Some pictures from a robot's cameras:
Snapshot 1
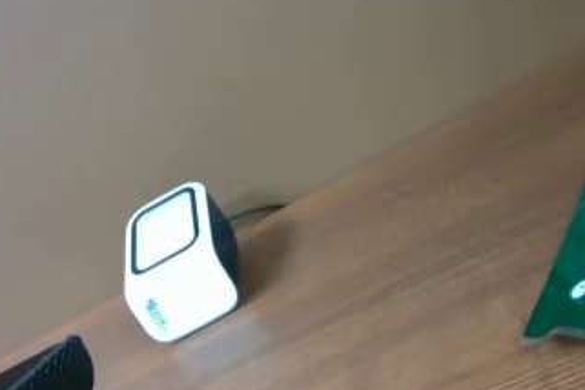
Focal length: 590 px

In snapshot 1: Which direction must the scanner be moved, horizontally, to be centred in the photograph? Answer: right
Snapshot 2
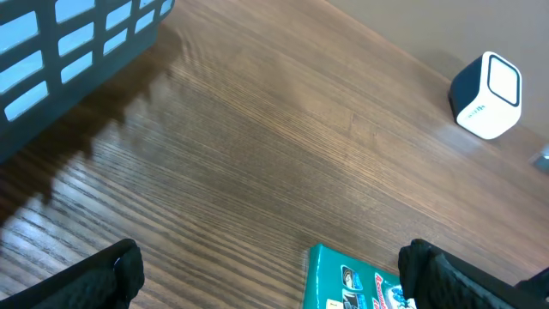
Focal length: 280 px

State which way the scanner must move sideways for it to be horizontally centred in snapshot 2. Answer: left
